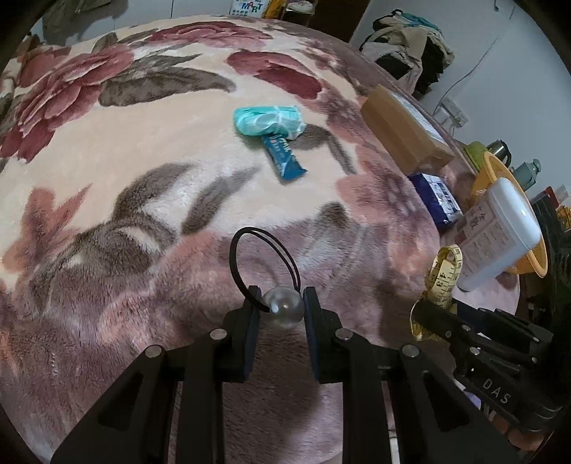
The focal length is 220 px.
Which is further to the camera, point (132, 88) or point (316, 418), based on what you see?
point (132, 88)

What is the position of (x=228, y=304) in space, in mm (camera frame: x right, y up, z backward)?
(-46, -54, -168)

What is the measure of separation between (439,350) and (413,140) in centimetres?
29.5

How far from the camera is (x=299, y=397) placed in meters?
0.14

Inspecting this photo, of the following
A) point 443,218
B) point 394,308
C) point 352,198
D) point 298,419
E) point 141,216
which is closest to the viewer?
point 298,419

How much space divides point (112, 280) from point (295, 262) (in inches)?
6.33

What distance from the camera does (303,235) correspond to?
20.6 cm

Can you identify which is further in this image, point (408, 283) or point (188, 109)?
point (188, 109)

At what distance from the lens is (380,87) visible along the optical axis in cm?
30.2

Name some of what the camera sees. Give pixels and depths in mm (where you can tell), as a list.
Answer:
- clear bead [284, 309]
- cardboard box [403, 129]: 286 mm
- floral blanket [125, 178]: 176 mm
- orange basket [486, 173]
- teal face mask [266, 120]: 215 mm
- blue tube [284, 161]: 221 mm

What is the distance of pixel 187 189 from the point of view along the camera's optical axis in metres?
0.19

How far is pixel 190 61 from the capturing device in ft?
1.01

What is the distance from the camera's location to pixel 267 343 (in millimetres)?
159

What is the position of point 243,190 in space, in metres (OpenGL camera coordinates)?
(-0.040, 0.046, -0.208)

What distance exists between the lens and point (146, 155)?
196mm

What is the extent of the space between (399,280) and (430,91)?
1.89 metres

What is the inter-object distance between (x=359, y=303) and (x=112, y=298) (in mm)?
216

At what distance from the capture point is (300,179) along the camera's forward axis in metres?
0.23
